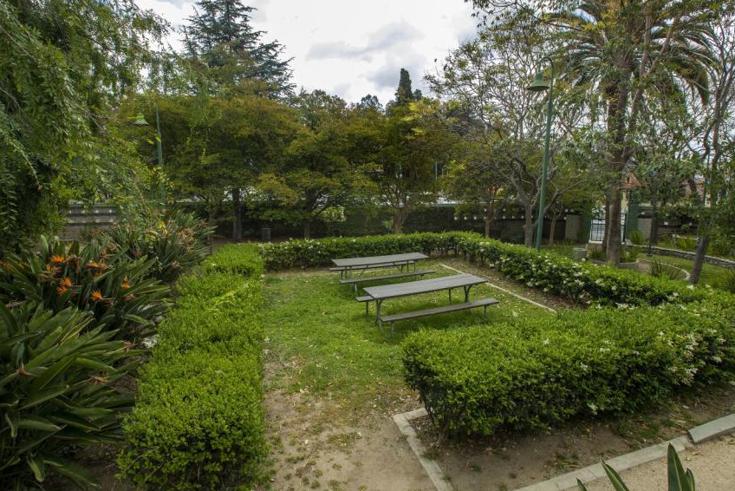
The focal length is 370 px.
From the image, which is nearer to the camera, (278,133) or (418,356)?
(418,356)

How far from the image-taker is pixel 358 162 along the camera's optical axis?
41.8 ft

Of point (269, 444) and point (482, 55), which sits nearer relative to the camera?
point (269, 444)

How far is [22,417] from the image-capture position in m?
2.01

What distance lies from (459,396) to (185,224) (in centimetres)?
634

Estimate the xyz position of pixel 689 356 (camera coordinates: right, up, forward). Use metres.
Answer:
(2.70, -0.92, 3.15)

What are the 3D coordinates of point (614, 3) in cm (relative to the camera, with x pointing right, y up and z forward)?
(541, 532, 795)

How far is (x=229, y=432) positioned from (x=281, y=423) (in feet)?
3.81

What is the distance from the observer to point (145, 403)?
7.72 feet

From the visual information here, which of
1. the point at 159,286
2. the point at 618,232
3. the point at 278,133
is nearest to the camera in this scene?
the point at 159,286

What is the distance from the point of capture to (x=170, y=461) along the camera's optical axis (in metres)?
2.05

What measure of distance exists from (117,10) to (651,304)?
7.03 m

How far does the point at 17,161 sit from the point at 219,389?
9.08ft

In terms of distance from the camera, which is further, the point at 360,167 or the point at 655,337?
the point at 360,167

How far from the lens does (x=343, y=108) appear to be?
12601 millimetres

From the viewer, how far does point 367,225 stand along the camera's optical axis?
52.5 feet

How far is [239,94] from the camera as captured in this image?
40.1ft

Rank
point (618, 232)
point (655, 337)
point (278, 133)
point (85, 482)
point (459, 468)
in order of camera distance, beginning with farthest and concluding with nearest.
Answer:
point (278, 133) > point (618, 232) > point (655, 337) > point (459, 468) > point (85, 482)

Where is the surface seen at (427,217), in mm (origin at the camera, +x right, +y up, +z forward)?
(2676, 1269, 16468)

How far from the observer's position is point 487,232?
50.1 feet

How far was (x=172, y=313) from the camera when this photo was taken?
11.9ft

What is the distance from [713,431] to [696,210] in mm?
5576

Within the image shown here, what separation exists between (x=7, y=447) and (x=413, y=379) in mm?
2481
